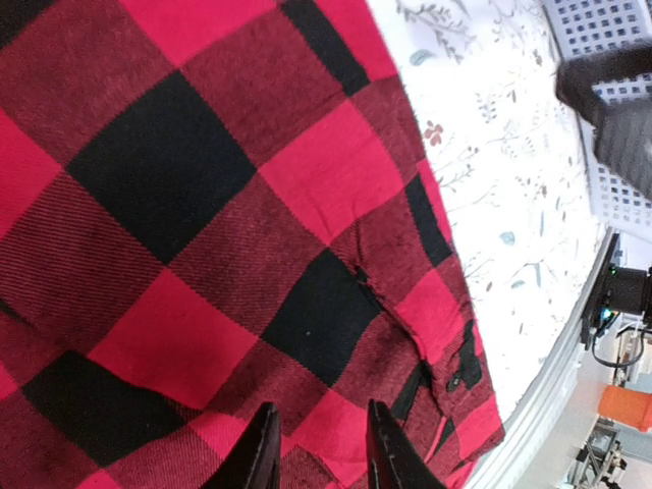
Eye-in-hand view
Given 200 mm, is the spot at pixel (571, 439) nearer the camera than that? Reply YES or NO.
NO
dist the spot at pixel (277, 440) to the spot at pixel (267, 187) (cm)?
From the spot at pixel (277, 440) to the spot at pixel (267, 187) it is 7.3 cm.
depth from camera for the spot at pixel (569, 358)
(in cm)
Looking through the camera, the spot at pixel (569, 358) is about 31.9 cm away.
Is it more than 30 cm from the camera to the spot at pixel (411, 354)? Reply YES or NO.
NO
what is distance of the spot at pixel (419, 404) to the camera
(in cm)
The spot at pixel (419, 404) sits 14.4 cm from the camera.
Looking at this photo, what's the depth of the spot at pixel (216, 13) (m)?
Along the camera's viewing axis, the spot at pixel (216, 13) is 0.079 m out.
